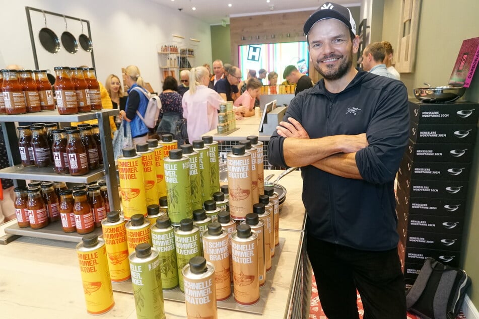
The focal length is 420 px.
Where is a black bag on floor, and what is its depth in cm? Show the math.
Position in the image: (437, 291)
Edges: (411, 311), (463, 270)
Size in pixels = sqrt((463 - 411)**2 + (311 - 270)**2) = 66 px
True size ~ 33.1 cm
Distance = focal length * true size / size in pixels = 420 * 33.1 / 66 = 210.6 cm
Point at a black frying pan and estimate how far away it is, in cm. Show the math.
Position in the image: (49, 38)
Edges: (42, 10), (54, 53)
Size in pixels = sqrt((54 - 42)**2 + (53 - 10)**2) = 45 px
True size ~ 46.7 cm
Distance = focal length * true size / size in pixels = 420 * 46.7 / 45 = 435.9 cm
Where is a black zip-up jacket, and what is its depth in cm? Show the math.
Position in the image: (373, 162)
Edges: (351, 246), (360, 71)
Size in pixels = sqrt((360 - 351)**2 + (246 - 71)**2) = 175 px
True size ~ 65.2 cm
Distance = focal length * true size / size in pixels = 420 * 65.2 / 175 = 156.5 cm
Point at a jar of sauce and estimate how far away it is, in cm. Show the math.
Position in the image: (65, 91)
Edges: (61, 66), (69, 113)
Size in pixels = sqrt((69 - 61)**2 + (113 - 66)**2) = 48 px
True size ~ 17.9 cm
Distance = focal length * true size / size in pixels = 420 * 17.9 / 48 = 156.6 cm
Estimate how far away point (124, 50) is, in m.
5.779
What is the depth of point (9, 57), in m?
3.916
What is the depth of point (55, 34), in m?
4.459
